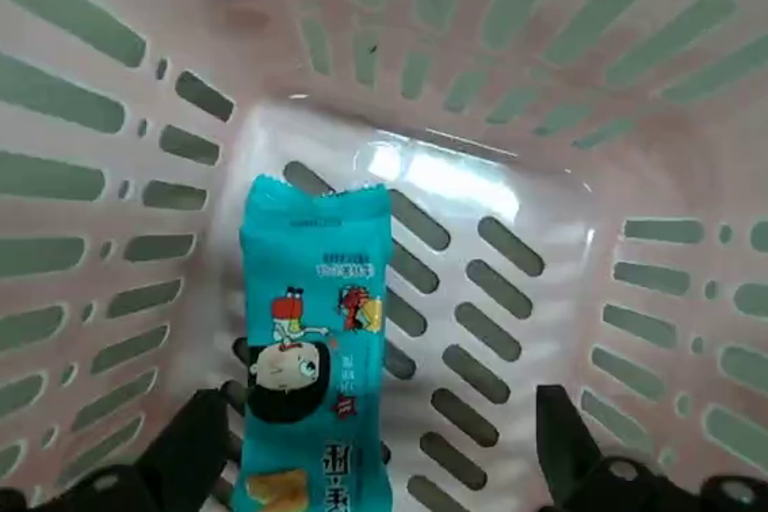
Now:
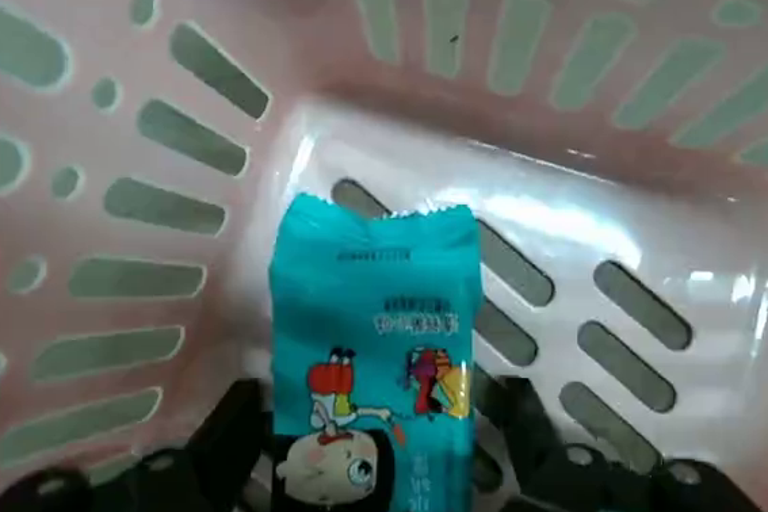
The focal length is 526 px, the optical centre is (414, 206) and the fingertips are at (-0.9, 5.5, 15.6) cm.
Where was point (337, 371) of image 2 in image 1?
[290, 303]
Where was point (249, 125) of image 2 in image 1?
[221, 127]
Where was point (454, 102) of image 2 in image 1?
[375, 104]
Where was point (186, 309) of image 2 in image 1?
[182, 265]
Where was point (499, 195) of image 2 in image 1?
[409, 172]
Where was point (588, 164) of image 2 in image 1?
[474, 148]
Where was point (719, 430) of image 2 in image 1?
[558, 327]
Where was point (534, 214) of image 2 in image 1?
[435, 185]
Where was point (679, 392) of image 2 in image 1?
[534, 304]
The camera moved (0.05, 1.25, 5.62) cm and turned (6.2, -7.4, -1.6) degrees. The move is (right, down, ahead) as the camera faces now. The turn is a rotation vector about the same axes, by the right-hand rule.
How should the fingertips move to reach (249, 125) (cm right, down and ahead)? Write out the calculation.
In image 1: (221, 127)
Lens distortion: small
With the camera's turn undone = (221, 127) rotated by (-6.2, 7.4, 1.6) degrees = (298, 182)
Shift in y = 182 - 125 = 57 px
Pixels from centre = 182 - 206 = -24 px
Depth = (focal length * move down - pixels from centre * move ahead) / shift = (526 * 1.25 - (-24) * 5.62) / 57 = (657.5 - (-134.88)) / 57 = 792.38 / 57 = 13.9 cm
Right of the camera = (x - centre x) * depth / focal length = (249 - 414) * 13.9 / 526 = -4.4 cm
Down from the camera = (y - centre y) * depth / focal length = (125 - 206) * 13.9 / 526 = -2.1 cm
From the fingertips = (right, down, depth) - fingertips = (-4.4, -2.1, 13.9) - (-0.9, 5.5, 15.6) = (-3.5, -7.6, -1.7) cm
Would the fingertips close on that exact spot? no
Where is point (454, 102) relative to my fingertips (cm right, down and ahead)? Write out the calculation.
In image 1: (375, 104)
Lens distortion: small
With the camera's turn undone = (375, 104) rotated by (-6.2, 7.4, 1.6) degrees = (445, 162)
Shift in y = 162 - 102 = 60 px
Pixels from centre = 162 - 206 = -44 px
Depth = (focal length * move down - pixels from centre * move ahead) / shift = (526 * 1.25 - (-44) * 5.62) / 60 = (657.5 - (-247.28)) / 60 = 904.78 / 60 = 15.1 cm
Right of the camera = (x - centre x) * depth / focal length = (454 - 414) * 15.1 / 526 = 1.1 cm
Down from the camera = (y - centre y) * depth / focal length = (102 - 206) * 15.1 / 526 = -3.0 cm
From the fingertips = (right, down, depth) - fingertips = (1.1, -3.0, 15.1) - (-0.9, 5.5, 15.6) = (2.0, -8.5, -0.5) cm
Would the fingertips close on that exact spot? no
